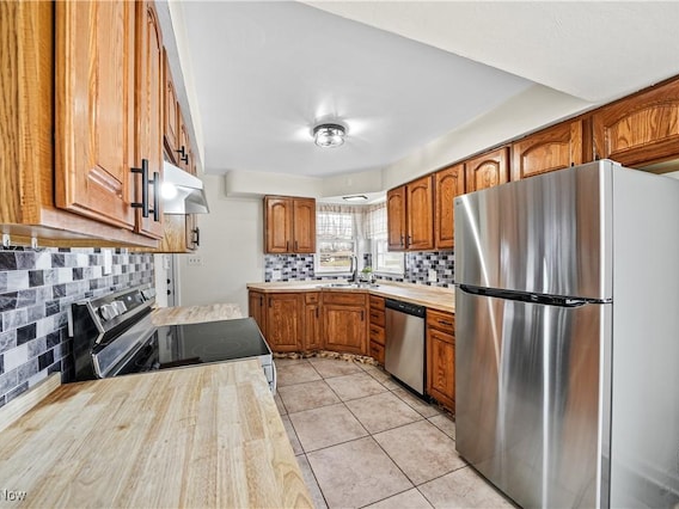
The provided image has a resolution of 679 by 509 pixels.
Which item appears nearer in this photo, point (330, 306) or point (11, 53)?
point (11, 53)

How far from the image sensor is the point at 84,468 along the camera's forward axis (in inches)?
25.5

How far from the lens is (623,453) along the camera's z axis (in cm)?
133

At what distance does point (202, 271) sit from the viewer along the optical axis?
408 centimetres

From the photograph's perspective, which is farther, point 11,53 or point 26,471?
point 26,471

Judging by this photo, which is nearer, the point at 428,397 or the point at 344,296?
the point at 428,397

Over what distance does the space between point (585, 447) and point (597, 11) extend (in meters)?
1.65

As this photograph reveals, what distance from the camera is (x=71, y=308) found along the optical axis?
1.11 metres

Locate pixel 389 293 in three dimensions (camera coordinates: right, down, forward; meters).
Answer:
(0.51, 0.40, 3.26)

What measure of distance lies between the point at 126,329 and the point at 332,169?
296cm

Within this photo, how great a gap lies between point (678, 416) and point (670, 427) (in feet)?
0.34

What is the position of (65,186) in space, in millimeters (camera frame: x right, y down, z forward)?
(-370, -91, 432)

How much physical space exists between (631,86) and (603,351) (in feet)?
4.21

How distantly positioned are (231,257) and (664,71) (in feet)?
13.5

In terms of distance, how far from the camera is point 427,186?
3093 millimetres

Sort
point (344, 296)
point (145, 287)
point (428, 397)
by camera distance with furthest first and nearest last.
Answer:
point (344, 296) > point (428, 397) > point (145, 287)

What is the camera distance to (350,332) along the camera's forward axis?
147 inches

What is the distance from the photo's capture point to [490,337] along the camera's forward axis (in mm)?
1695

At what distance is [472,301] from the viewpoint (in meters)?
1.81

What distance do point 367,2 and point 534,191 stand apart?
1.08 metres

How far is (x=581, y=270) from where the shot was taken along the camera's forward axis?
4.30ft

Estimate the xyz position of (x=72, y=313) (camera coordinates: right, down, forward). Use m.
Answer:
(-0.92, 0.20, 1.11)

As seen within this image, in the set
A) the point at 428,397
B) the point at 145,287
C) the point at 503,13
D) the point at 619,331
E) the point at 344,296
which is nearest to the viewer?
the point at 503,13
